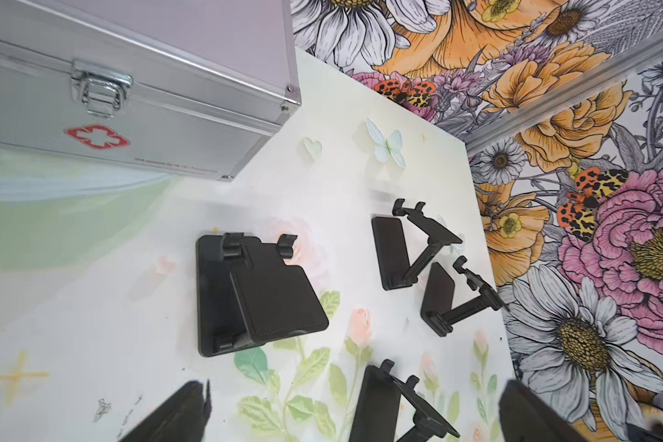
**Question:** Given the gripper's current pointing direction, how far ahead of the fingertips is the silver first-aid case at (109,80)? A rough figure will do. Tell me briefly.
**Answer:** That'd be 152 millimeters.

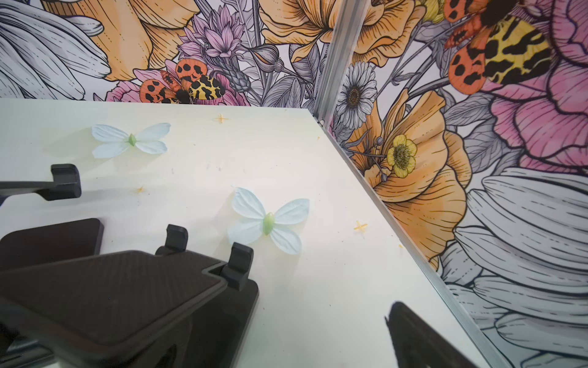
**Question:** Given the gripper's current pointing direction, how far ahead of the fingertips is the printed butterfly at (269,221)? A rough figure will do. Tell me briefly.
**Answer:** That'd be 153 millimeters.

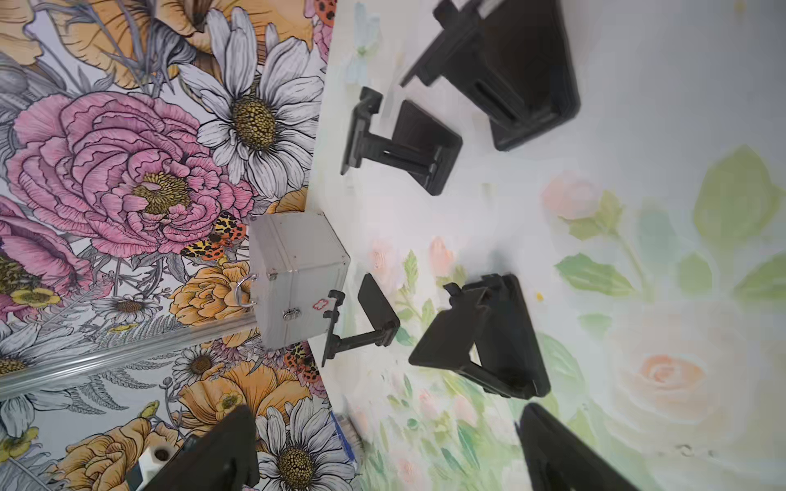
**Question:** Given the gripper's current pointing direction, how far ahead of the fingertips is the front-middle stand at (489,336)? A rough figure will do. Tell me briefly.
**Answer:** That'd be 169 millimeters.

